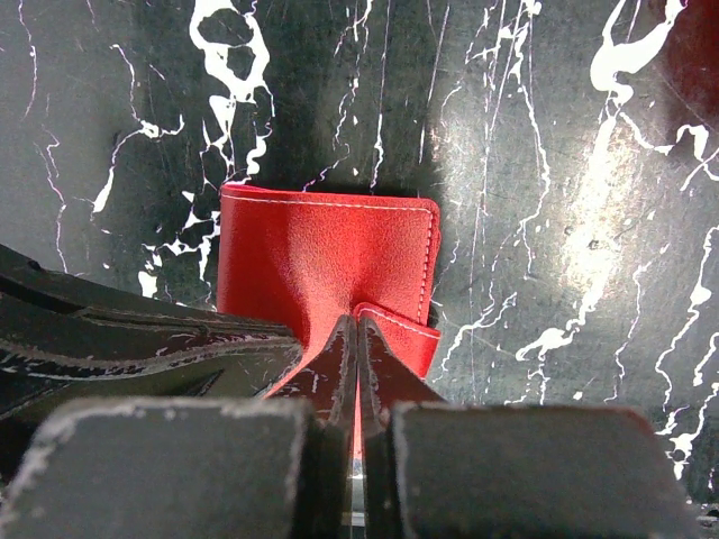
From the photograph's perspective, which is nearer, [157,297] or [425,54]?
[425,54]

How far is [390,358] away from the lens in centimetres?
10.5

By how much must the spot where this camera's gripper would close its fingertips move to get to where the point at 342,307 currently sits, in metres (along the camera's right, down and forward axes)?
(-0.006, -0.008, 0.010)

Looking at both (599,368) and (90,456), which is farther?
(599,368)

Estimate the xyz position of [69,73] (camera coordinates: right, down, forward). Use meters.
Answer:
(-0.100, -0.068, 0.148)

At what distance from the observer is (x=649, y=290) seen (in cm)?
16.6

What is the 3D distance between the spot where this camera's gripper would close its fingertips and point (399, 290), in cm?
2.1

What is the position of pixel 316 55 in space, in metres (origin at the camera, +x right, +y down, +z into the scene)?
(-0.016, -0.072, 0.143)

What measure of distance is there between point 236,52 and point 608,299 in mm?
161

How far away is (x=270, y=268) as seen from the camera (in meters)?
0.155

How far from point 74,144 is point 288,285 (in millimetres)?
92

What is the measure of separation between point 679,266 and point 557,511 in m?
0.170

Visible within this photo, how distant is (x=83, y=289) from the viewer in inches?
4.16

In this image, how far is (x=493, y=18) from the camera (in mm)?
138

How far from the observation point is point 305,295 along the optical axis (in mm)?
158

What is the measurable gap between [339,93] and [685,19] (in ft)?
0.362

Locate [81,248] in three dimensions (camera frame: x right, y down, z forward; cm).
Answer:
(-11.0, -1.0, 16.9)

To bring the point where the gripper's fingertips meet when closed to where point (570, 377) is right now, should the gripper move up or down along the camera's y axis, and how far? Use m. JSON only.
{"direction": "down", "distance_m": 0.023}

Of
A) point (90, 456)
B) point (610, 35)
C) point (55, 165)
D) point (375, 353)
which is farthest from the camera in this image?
point (55, 165)

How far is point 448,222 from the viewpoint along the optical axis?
0.160 metres

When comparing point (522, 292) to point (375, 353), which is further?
point (522, 292)

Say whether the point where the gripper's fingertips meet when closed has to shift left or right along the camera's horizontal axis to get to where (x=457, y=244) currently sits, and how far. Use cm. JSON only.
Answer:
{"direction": "right", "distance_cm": 3.6}

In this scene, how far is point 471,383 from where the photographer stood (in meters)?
0.183

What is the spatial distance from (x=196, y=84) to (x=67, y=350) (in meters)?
0.104

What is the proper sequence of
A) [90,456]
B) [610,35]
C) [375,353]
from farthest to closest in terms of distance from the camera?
[610,35] > [375,353] > [90,456]

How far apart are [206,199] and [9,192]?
0.075 m

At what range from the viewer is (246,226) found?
150 mm
